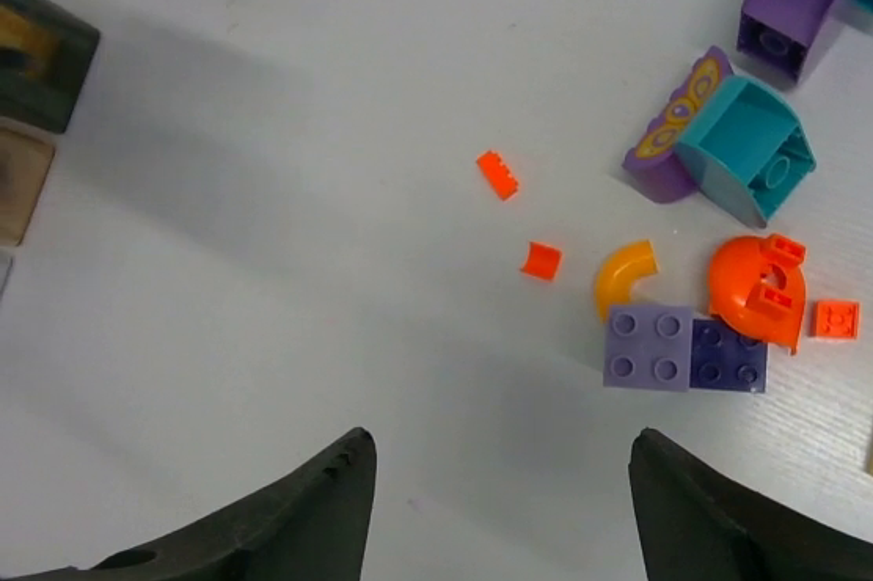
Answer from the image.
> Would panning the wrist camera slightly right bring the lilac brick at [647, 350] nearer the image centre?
yes
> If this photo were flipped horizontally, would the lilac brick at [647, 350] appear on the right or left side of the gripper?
left
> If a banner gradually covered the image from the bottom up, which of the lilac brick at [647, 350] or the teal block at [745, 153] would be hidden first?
the lilac brick
